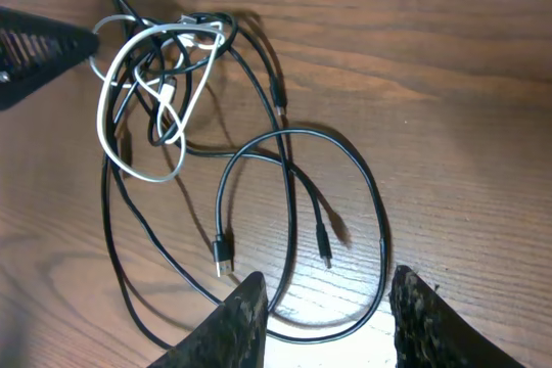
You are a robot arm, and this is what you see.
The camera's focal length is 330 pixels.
If the black USB plug @ (223, 250) switched sides relative to the gripper, would it end up on the camera's right?
yes

If the gripper moved left, as seen from its wrist camera, would that carry it toward the black USB plug @ (223, 250)?
yes

